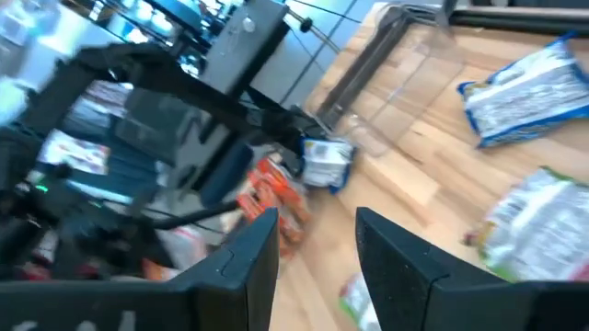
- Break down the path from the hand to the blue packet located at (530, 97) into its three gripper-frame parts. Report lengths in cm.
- Roughly 27.9 centimeters to the right, 1.0 centimeters up and 27.0 centimeters forward.
